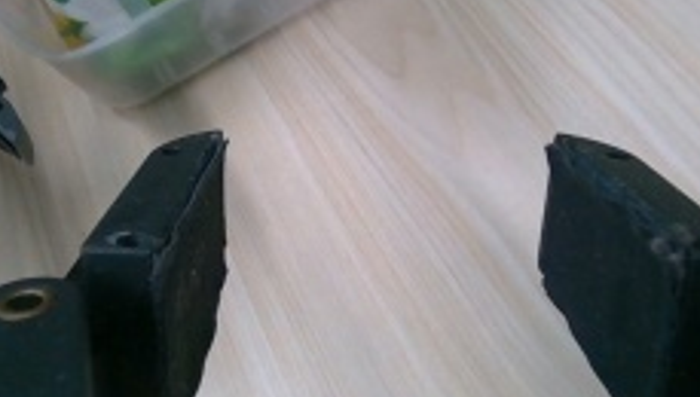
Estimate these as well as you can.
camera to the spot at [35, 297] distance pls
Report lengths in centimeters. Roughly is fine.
around 7 centimeters

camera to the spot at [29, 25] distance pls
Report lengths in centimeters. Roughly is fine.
around 26 centimeters

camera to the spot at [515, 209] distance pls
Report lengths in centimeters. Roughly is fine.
around 23 centimeters

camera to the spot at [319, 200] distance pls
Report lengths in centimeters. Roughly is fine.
around 24 centimeters

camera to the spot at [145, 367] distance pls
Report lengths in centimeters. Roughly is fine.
around 7 centimeters

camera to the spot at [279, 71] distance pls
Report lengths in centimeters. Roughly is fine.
around 27 centimeters

